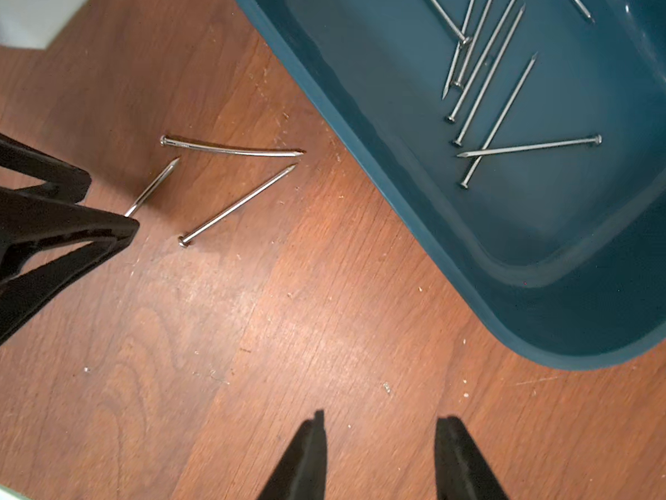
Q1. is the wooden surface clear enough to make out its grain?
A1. yes, fairly clear

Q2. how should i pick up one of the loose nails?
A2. grip it around the middle of the shaft and keep clear of the sharp point.

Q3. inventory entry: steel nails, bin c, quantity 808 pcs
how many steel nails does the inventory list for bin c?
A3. the inventory lists 808 pcs of steel nails in bin c.

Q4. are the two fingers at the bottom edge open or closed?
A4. open

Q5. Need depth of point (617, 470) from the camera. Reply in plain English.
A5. 202 millimetres or so.

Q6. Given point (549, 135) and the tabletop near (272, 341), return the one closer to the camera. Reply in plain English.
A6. Looks like point (549, 135).

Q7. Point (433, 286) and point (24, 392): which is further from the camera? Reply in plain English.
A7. The more distant is point (24, 392).

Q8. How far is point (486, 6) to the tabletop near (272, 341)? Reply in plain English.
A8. About 196 millimetres apart.

